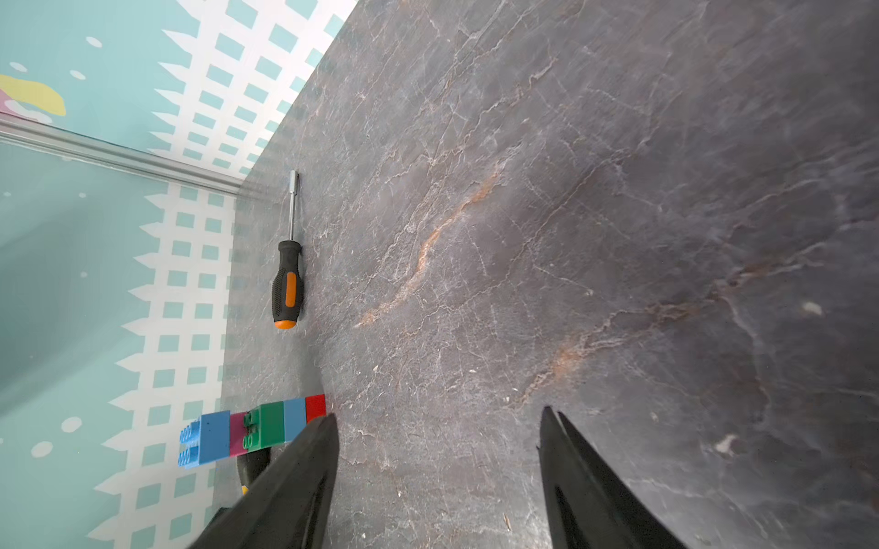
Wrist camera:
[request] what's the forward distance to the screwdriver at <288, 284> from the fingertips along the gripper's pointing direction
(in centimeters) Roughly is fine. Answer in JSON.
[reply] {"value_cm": 24}
